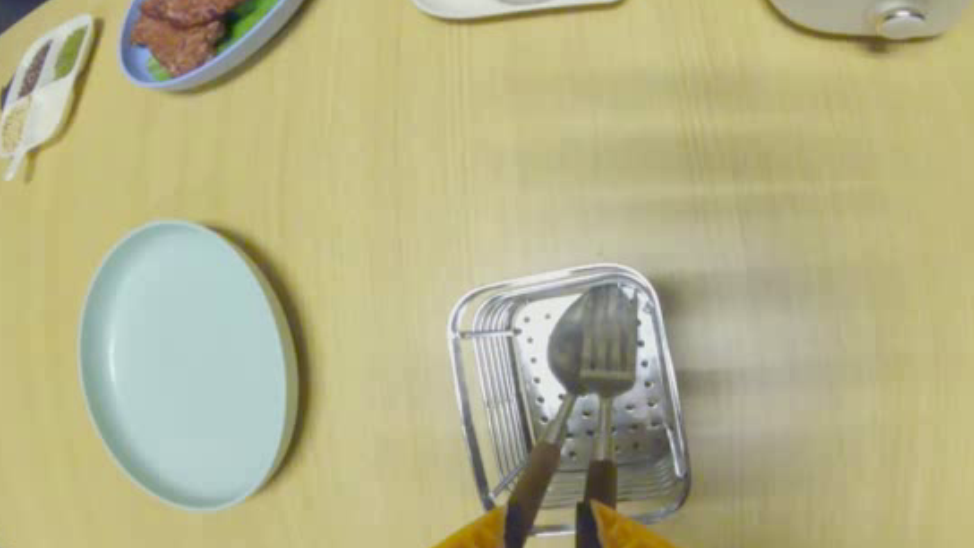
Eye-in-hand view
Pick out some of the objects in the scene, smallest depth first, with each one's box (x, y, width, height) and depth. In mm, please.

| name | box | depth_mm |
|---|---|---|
| metal basket | [449, 265, 240, 270] | 296 |
| light blue plate | [79, 220, 218, 290] | 326 |
| brown cooked meat | [127, 14, 99, 63] | 334 |

